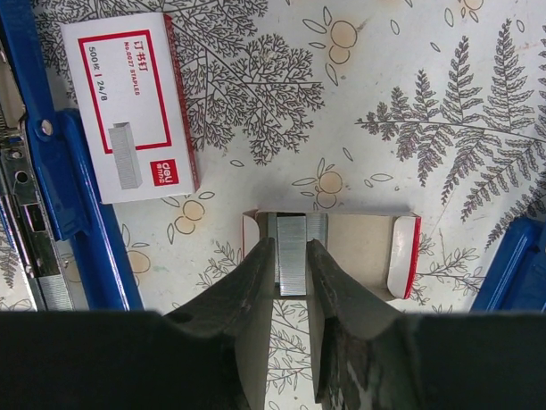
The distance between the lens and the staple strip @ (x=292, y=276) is 16.7 cm.
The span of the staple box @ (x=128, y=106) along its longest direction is 6.8 cm.
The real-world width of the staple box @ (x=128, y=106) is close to 3.9 cm.
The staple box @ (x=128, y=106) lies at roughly 14.6 cm from the camera.
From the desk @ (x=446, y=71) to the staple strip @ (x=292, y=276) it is 10.6 cm.
